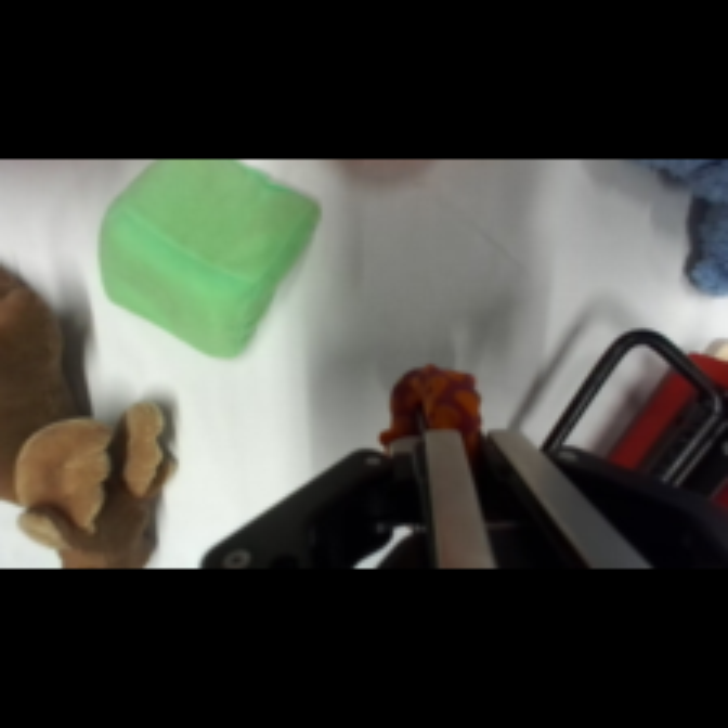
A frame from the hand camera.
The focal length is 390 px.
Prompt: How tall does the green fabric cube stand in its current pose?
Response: 2 inches.

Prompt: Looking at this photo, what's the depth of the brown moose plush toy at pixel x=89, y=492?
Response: 8 inches.

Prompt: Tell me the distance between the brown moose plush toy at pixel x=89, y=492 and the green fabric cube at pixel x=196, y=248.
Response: 6 inches.

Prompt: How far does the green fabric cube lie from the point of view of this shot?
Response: 7 inches.

